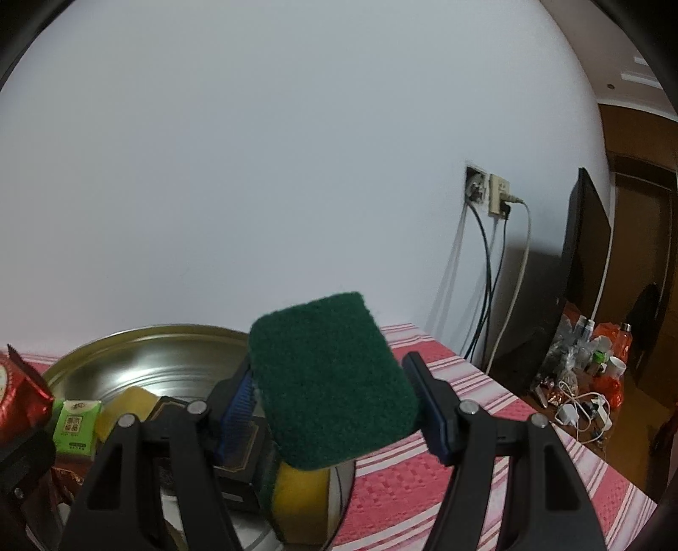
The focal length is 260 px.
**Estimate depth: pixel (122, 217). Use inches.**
The camera is 8.8 inches from pixel (122, 217).

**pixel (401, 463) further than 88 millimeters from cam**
yes

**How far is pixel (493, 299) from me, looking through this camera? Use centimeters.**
About 54.9 centimeters.

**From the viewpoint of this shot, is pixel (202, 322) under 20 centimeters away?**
no

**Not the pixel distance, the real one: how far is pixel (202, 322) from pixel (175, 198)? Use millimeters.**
Just about 158 millimeters.

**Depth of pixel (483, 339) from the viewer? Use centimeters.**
Estimated at 57.7 centimeters.

